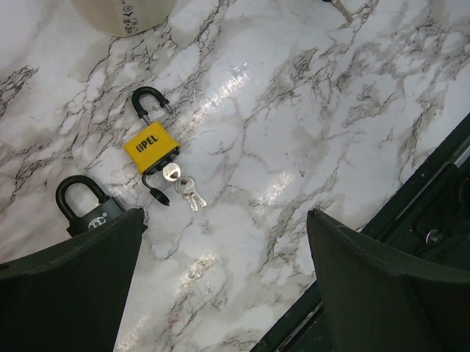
Not the length, the width: how wide is the key seen at (172, 171), in centimeters? Reply in plain English.
Answer: I'd put it at 1.8 cm.
